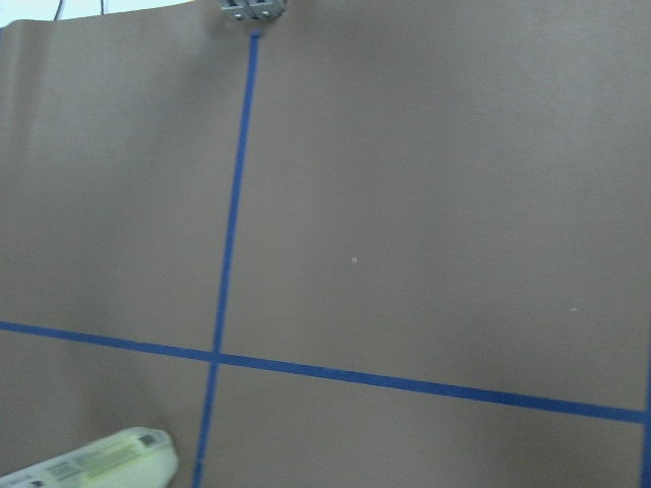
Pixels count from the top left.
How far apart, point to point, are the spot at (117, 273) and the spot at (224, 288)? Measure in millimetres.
About 136 millimetres
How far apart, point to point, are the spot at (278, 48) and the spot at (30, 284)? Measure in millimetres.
About 405 millimetres
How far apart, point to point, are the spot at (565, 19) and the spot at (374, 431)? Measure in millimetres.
About 417 millimetres
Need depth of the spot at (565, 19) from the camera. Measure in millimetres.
About 429 millimetres
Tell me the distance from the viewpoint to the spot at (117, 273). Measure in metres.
About 0.530 metres
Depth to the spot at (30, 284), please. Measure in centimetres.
About 56.3 centimetres
